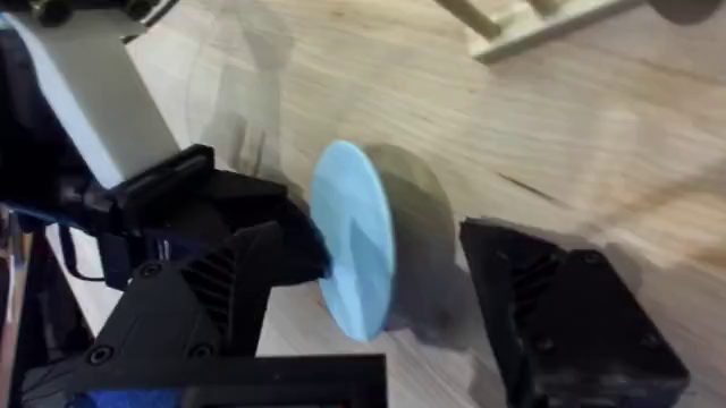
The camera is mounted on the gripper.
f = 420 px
Tell me which of the point at 641,32 and the point at 473,363 sits nearer to the lens. Return JSON.
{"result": "point at 641,32"}
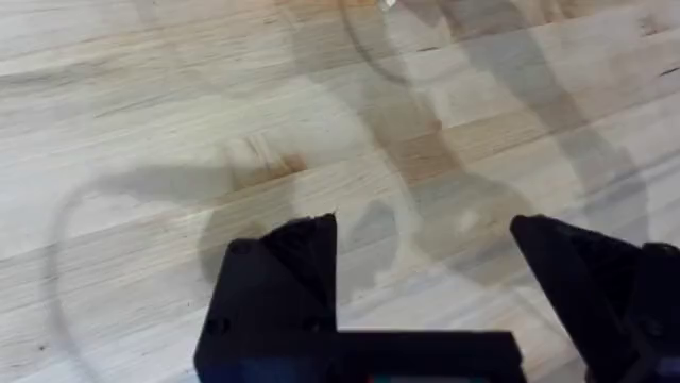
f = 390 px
Tell me which of the point at 482,62 and the point at 225,43 sits nearer to the lens. Return JSON.
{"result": "point at 225,43"}
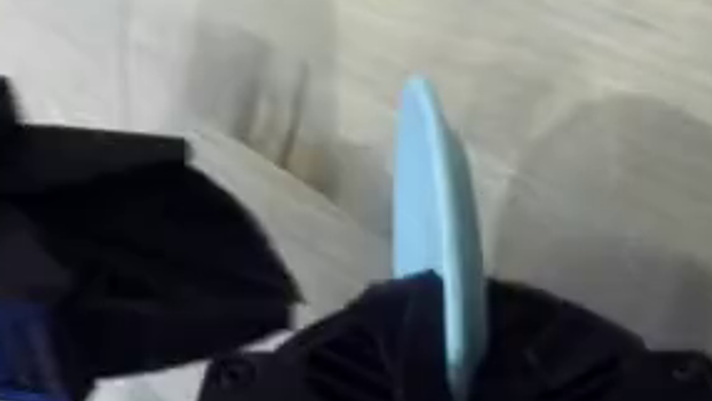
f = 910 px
Tell me which of the point at 359,41 and the point at 416,369 sits nearer to the lens. Return JSON.
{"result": "point at 416,369"}
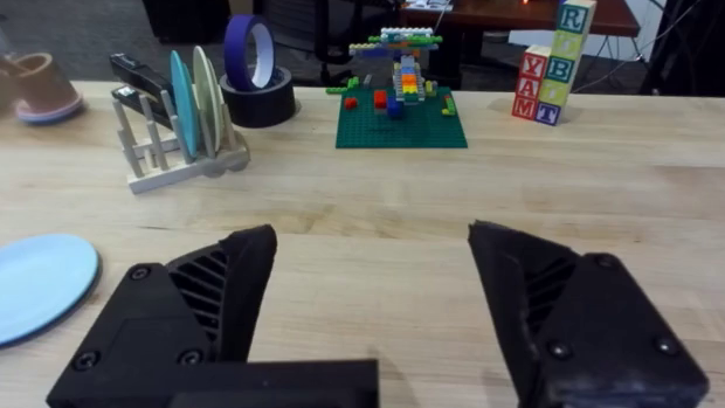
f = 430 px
Tell me which of the point at 469,386 and the point at 384,167 sits nearer to the lens. Return JSON.
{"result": "point at 469,386"}
